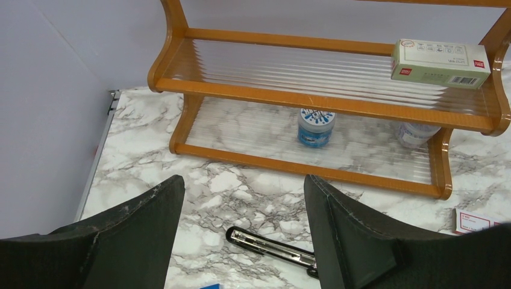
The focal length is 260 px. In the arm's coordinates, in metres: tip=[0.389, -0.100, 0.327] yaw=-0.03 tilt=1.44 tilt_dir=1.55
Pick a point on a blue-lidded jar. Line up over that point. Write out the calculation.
Blue-lidded jar: at (316, 120)
Where the gripper would land: (264, 264)
Error right in the picture ≈ 0.095 m
Error up in the picture ≈ 0.209 m
Picture right, in the arm's axes = (cos(yaw), sin(yaw)) = (cos(-0.03), sin(-0.03)) = (1.000, -0.030)
Picture up, in the arm's axes = (-sin(yaw), cos(yaw)) = (0.030, 1.000)
Move = error right × picture right + error up × picture up = 0.095 × (1.000, -0.030) + 0.209 × (0.030, 1.000) = (0.101, 0.206) m
Goal = tip + move = (0.389, -0.100) + (0.101, 0.206) = (0.490, 0.106) m
Distance to move = √(0.101² + 0.206²) = 0.229 m
Lined up before the move (within 0.02 m)? 0.229 ≥ 0.02, so no
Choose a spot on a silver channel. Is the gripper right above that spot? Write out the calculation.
Silver channel: at (290, 254)
Where the gripper would land: (264, 264)
Error right in the picture ≈ 0.040 m
Error up in the picture ≈ 0.011 m
Picture right, in the arm's axes = (cos(yaw), sin(yaw)) = (cos(-0.03), sin(-0.03)) = (1.000, -0.030)
Picture up, in the arm's axes = (-sin(yaw), cos(yaw)) = (0.030, 1.000)
Move = error right × picture right + error up × picture up = 0.040 × (1.000, -0.030) + 0.011 × (0.030, 1.000) = (0.040, 0.010) m
Goal = tip + move = (0.389, -0.100) + (0.040, 0.010) = (0.429, -0.090) m
Distance to move = √(0.040² + 0.010²) = 0.041 m
Lined up (within 0.02 m)? 0.041 ≥ 0.02, so no
